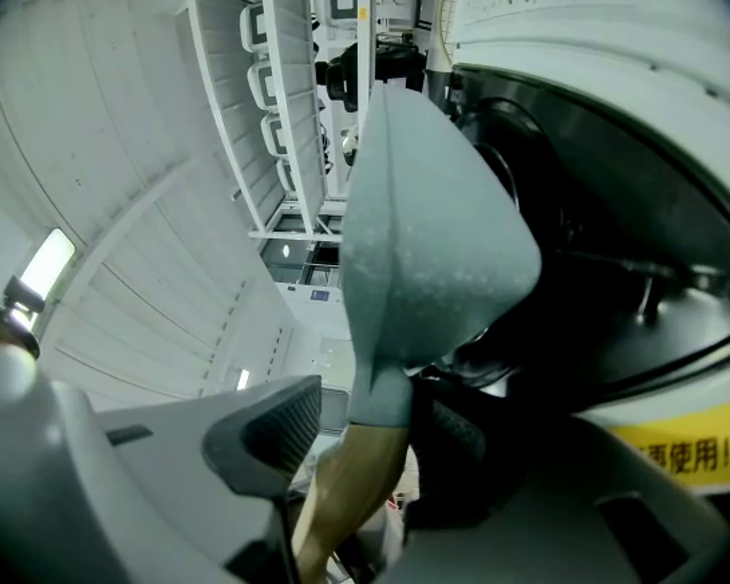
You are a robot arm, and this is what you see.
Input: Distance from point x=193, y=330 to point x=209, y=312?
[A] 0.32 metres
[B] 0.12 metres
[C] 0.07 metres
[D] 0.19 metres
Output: A
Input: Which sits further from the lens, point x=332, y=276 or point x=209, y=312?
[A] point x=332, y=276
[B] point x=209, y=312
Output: A
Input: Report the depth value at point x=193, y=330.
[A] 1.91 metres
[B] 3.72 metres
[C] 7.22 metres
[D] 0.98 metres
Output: A
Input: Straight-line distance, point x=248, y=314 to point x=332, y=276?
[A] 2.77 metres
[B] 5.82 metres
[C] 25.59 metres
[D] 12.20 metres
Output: A
